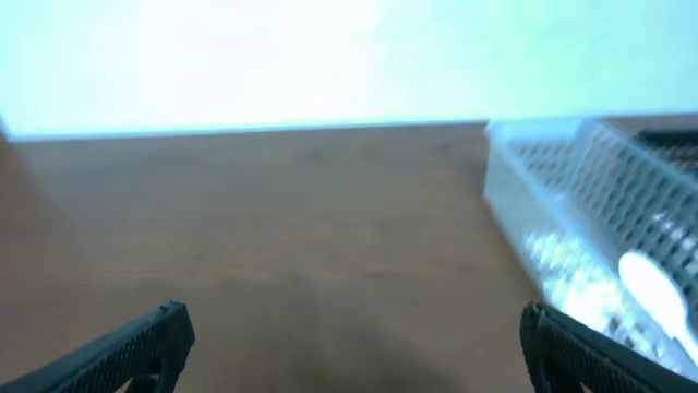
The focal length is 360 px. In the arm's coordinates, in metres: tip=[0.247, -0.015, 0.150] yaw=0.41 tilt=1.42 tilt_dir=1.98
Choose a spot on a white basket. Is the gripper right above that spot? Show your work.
White basket: at (568, 197)
Going straight down, the gripper lands: below the picture
Error right in the picture ≈ 0.259 m
Error up in the picture ≈ 0.289 m
Picture right, in the arm's axes = (cos(yaw), sin(yaw)) = (cos(0.41), sin(0.41)) = (0.917, 0.399)
Picture up, in the arm's axes = (-sin(yaw), cos(yaw)) = (-0.399, 0.917)
Move = error right × picture right + error up × picture up = 0.259 × (0.917, 0.399) + 0.289 × (-0.399, 0.917) = (0.122, 0.368) m
New position = tip + move = (0.247, -0.015) + (0.122, 0.368) = (0.369, 0.353) m
Length of the move = √(0.122² + 0.368²) = 0.388 m
Lined up (within 0.02 m)? 0.388 ≥ 0.02, so no
